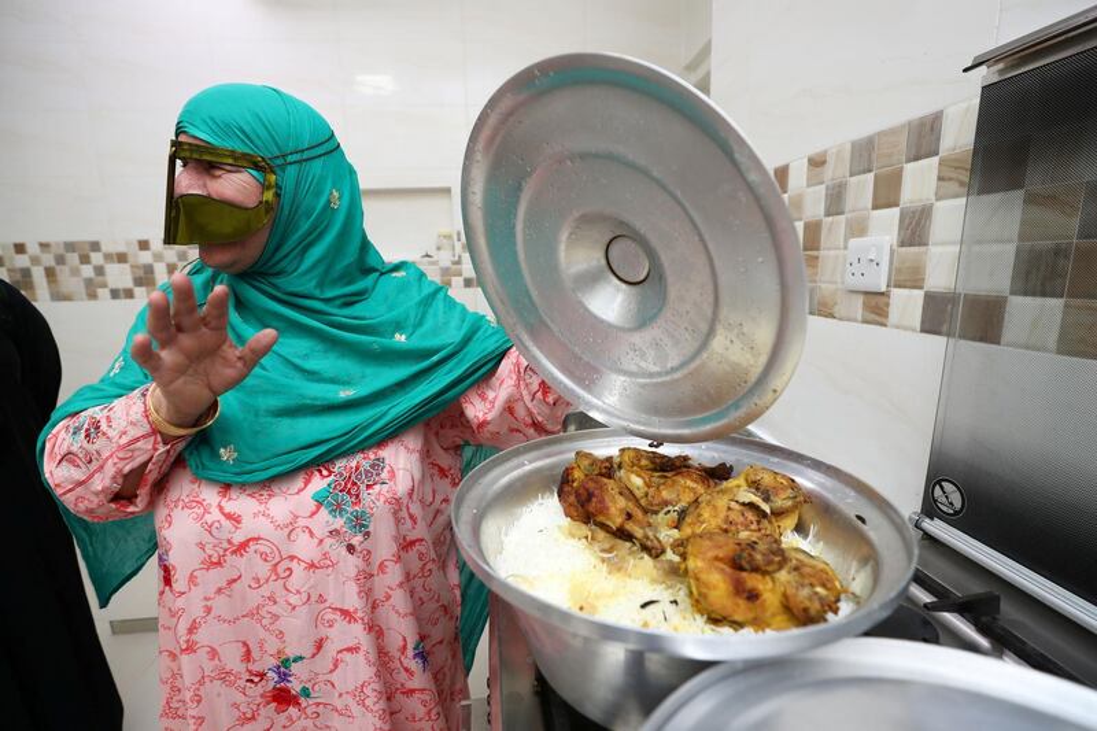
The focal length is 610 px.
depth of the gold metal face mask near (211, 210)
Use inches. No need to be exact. The camera is 29 in from the gold metal face mask near (211, 210).
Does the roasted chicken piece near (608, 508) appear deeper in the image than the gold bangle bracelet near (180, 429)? No
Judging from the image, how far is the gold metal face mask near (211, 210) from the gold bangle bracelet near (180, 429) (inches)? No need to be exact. About 11 in apart.
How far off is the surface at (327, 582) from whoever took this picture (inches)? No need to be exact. Around 32 in.
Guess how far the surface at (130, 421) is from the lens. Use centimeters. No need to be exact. Roughly 72 cm from the viewpoint.
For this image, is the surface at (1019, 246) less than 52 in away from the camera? Yes
